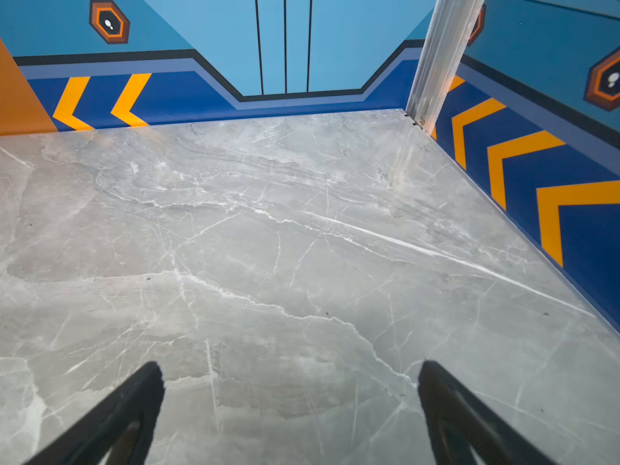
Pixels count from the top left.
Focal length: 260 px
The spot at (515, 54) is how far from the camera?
I'd estimate 0.314 m.

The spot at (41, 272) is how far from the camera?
I'd estimate 0.198 m.

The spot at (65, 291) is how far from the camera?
I'd estimate 0.190 m.

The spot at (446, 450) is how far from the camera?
I'd estimate 0.085 m.

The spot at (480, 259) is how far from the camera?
I'd estimate 0.236 m.

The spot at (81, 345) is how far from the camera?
I'd estimate 0.166 m.

